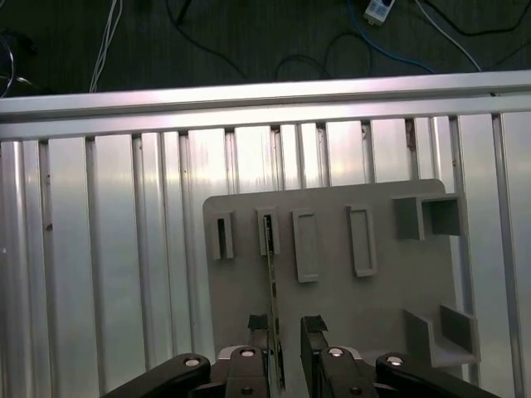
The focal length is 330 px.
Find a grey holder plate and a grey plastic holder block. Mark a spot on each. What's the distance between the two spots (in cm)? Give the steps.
Grey holder plate: at (363, 257), depth ≈ 26.7 cm
Grey plastic holder block: at (358, 213), depth ≈ 26.9 cm
Difference across the image ≈ 3.6 cm
Depth difference = 26.9 − 26.7 = 0.2 cm
Total distance = √(difference across the image² + depth difference²) = √(3.6² + 0.2²) = 3.6 cm
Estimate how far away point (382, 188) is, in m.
0.28
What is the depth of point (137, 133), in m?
0.28
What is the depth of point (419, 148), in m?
0.29
